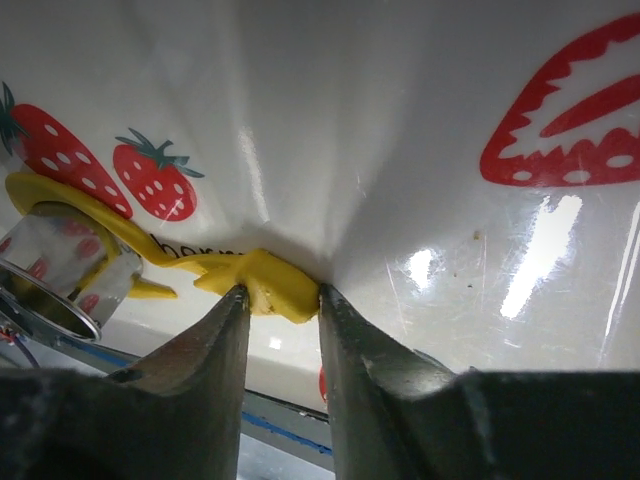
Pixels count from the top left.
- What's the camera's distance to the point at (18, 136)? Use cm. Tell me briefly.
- Around 15.0 cm.
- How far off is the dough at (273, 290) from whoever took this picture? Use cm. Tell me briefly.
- Roughly 13.8 cm from the viewpoint.
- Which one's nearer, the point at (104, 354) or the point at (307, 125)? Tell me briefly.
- Looks like the point at (307, 125).
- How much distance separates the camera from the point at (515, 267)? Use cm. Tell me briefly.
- I'd say 10.7 cm.
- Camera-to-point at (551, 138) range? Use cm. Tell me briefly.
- 8.0 cm from the camera.
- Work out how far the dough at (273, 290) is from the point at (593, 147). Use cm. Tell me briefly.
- Just about 9.2 cm.
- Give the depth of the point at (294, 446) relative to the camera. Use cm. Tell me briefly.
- 34.6 cm from the camera.
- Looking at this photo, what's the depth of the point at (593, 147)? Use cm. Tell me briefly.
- Estimated at 7.8 cm.
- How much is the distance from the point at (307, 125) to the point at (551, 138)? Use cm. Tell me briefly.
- Roughly 4.8 cm.
